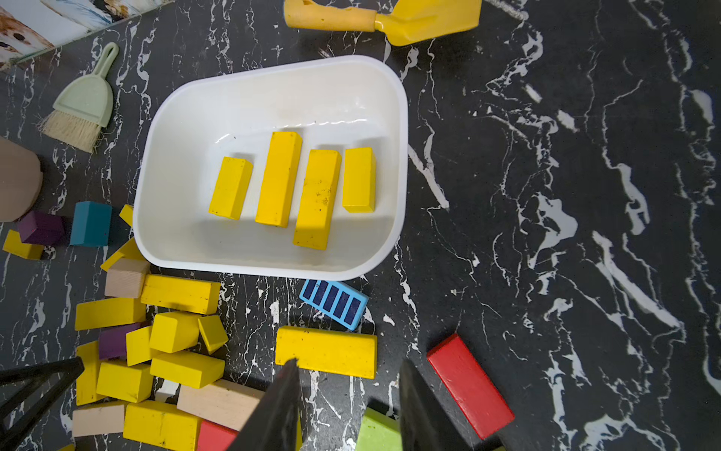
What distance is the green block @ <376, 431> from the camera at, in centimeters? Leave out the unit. 19.7
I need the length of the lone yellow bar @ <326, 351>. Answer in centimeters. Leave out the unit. 9.0
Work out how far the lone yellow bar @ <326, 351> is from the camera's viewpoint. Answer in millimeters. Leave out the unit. 217
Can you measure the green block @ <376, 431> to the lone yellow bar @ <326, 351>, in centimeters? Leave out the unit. 6.7
